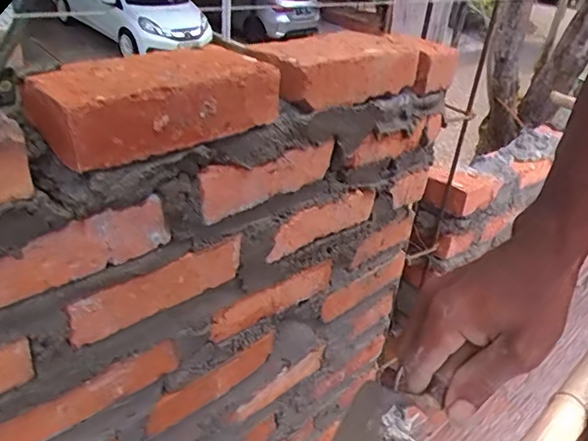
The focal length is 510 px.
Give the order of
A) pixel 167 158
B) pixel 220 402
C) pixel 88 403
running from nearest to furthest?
1. pixel 167 158
2. pixel 88 403
3. pixel 220 402

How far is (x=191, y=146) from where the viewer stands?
346 millimetres

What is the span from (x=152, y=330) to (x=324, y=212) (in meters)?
0.19

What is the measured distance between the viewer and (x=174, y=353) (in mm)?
421

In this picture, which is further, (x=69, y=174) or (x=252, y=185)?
(x=252, y=185)

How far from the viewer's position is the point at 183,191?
0.36 metres

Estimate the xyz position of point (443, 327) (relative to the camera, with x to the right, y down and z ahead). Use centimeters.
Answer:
(9.4, 6.7, 32.0)

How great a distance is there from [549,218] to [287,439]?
0.45 metres

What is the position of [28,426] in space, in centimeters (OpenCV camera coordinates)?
(-18.4, 14.3, 35.2)

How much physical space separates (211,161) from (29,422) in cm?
22.0

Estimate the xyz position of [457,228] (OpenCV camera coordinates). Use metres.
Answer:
(0.244, 0.012, 0.763)

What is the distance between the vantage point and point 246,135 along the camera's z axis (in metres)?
0.38

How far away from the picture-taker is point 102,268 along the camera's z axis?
0.34m

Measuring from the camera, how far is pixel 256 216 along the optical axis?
43.2cm

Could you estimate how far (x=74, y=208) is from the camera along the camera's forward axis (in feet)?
1.01

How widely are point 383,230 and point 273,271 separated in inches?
6.77

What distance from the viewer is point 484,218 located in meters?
0.80

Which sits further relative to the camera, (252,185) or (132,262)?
(252,185)

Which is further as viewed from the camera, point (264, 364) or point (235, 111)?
point (264, 364)

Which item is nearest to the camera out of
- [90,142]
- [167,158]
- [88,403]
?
[90,142]

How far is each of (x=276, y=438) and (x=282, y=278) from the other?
24.8 centimetres

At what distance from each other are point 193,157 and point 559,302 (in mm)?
255

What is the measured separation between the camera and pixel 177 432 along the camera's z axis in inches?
18.47
